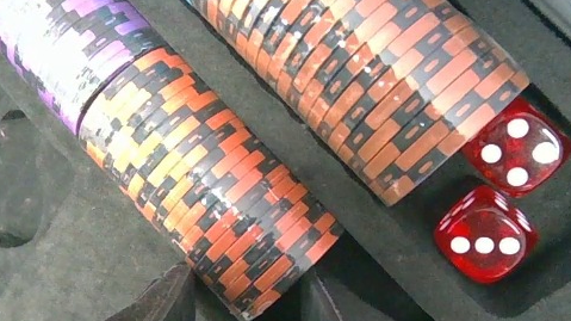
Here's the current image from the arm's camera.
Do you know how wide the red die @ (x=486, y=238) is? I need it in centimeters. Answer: 1.9 cm
